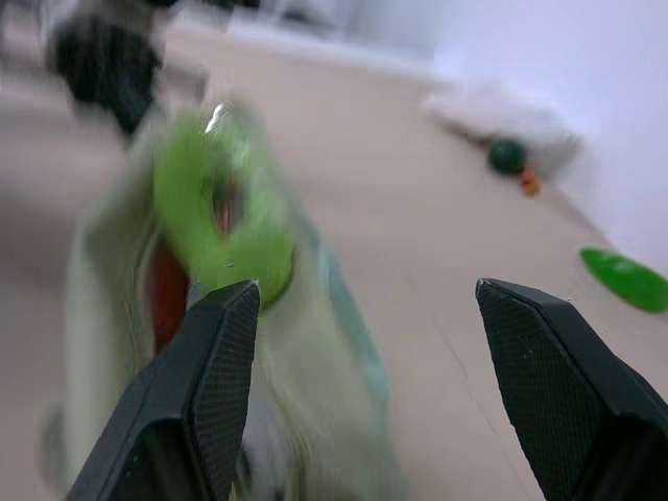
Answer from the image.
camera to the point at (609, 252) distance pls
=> Measured from the camera, the point at (609, 252) is 21.1 in away.
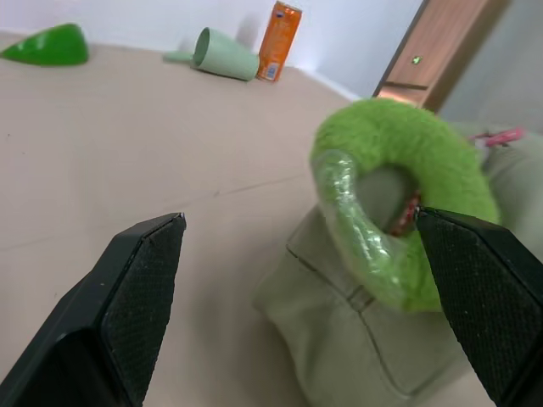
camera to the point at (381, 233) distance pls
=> Measured from the camera, the point at (381, 233) is 4.8 in away.
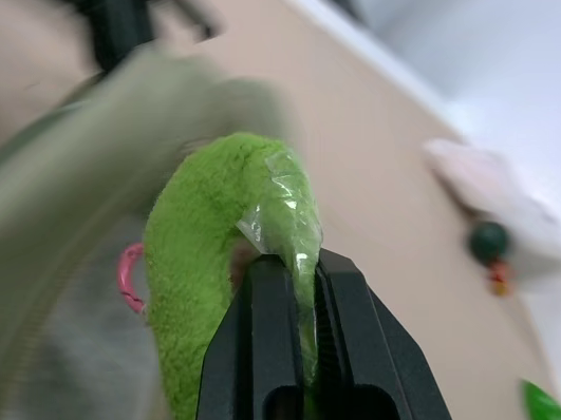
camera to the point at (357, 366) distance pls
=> Measured from the camera, the point at (357, 366) is 2.4 in away.
